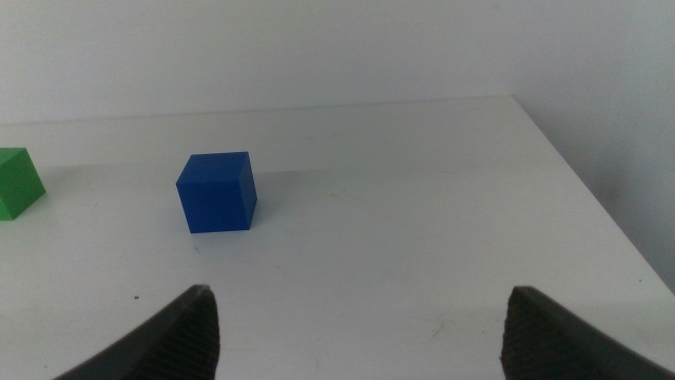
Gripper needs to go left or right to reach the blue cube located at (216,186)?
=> left
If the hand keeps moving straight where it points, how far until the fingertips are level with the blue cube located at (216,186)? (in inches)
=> 10.3in
